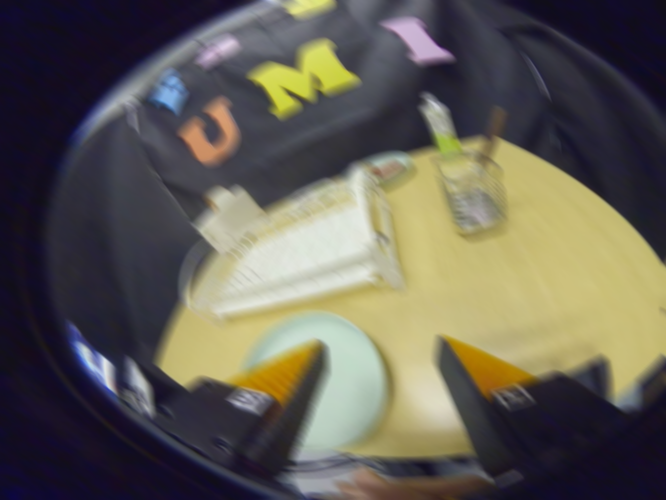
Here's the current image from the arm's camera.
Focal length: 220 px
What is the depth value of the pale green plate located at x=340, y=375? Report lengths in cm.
Around 20.1 cm

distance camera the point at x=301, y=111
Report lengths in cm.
Around 66.4 cm

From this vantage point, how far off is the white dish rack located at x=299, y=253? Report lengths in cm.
Around 45.5 cm

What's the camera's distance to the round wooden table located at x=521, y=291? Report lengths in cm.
Around 17.1 cm

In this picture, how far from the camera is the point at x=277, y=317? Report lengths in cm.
Around 34.2 cm

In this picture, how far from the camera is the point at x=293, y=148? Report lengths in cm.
Around 77.0 cm

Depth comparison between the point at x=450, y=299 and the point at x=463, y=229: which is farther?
The point at x=463, y=229

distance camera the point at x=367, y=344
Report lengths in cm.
Around 20.8 cm

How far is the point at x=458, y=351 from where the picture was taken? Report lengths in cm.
Around 10.3 cm

